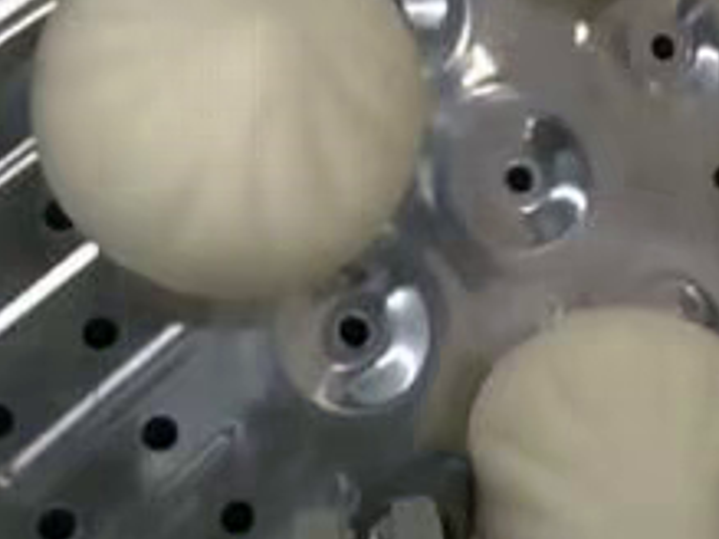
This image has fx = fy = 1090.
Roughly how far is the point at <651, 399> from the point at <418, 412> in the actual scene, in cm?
5.1 cm or so.
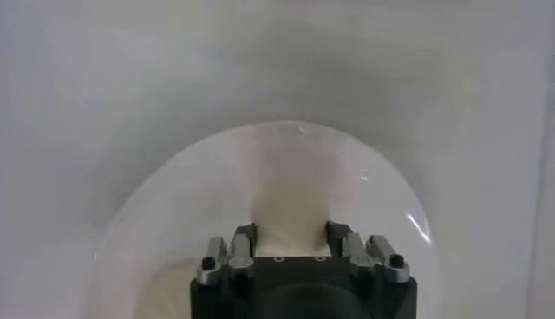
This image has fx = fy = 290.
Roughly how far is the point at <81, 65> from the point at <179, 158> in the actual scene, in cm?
10.5 cm or so.
